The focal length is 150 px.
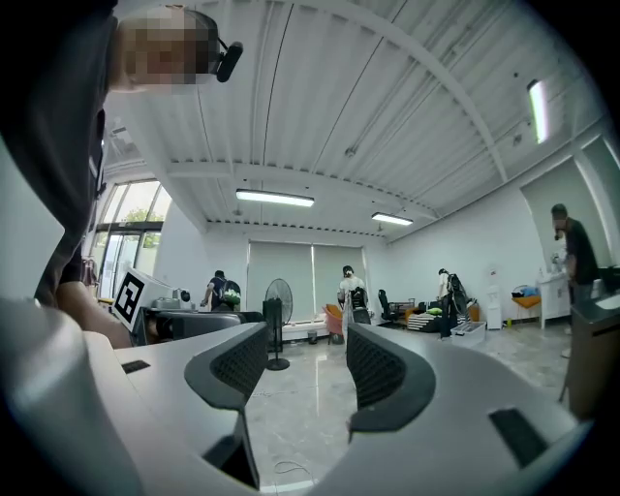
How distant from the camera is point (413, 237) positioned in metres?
3.721

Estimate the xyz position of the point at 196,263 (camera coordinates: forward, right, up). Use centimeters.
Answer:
(296.5, -258.3, -29.6)

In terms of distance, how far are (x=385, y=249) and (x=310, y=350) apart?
12.639 ft

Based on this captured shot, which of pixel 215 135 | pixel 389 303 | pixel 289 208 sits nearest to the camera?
pixel 215 135

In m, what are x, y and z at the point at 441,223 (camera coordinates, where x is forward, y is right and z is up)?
(2.911, 3.405, 0.709)

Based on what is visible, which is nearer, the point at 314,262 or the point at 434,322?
the point at 434,322

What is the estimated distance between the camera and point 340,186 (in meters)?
2.159

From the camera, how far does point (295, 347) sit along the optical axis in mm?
2795

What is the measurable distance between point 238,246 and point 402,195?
12.428ft

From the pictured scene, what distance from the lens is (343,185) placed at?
217.8cm

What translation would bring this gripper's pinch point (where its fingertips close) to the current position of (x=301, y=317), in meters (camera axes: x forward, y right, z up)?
(3.474, -0.115, -1.641)

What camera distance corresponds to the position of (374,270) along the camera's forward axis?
14.181 feet

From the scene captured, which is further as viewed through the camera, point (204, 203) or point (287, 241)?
point (287, 241)

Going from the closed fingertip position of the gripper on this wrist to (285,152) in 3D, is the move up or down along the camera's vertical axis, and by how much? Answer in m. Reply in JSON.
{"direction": "up", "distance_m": 1.328}

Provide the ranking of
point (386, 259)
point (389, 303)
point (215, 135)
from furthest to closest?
point (386, 259) > point (389, 303) > point (215, 135)

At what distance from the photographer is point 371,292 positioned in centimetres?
412.0

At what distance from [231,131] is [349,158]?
1.523 metres

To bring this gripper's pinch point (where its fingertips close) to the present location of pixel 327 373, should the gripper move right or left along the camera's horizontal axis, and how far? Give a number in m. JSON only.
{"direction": "right", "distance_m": 0.306}

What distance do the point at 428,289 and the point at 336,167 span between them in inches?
147.53

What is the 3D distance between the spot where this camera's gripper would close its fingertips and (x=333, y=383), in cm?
207.6

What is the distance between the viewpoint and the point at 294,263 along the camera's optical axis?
12.682 feet

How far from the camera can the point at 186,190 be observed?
204.0 centimetres

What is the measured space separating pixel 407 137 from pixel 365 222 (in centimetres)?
243.7

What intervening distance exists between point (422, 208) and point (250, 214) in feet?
12.798

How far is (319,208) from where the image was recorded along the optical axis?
9.918 ft

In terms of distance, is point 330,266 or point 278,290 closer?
point 278,290

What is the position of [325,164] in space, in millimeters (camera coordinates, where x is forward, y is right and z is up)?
(1881, 274, 1228)
